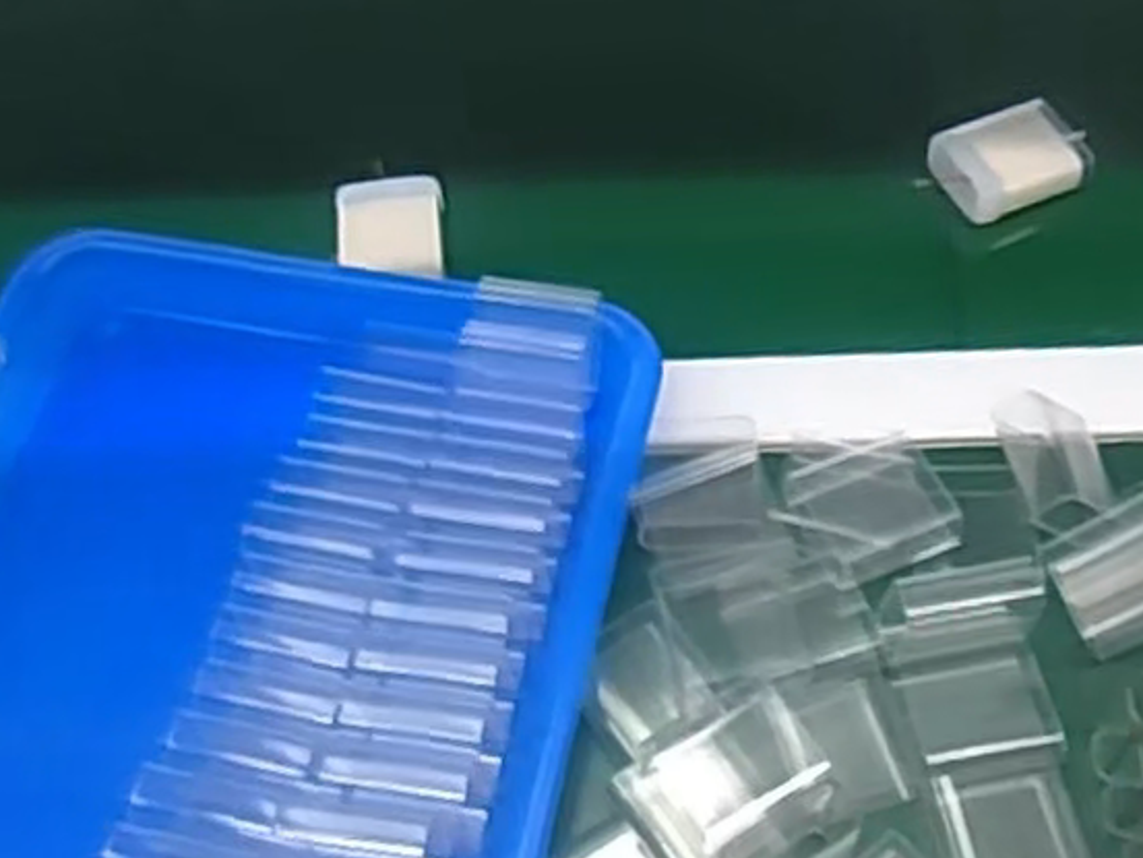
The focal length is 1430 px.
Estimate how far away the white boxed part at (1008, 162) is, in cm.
57.6
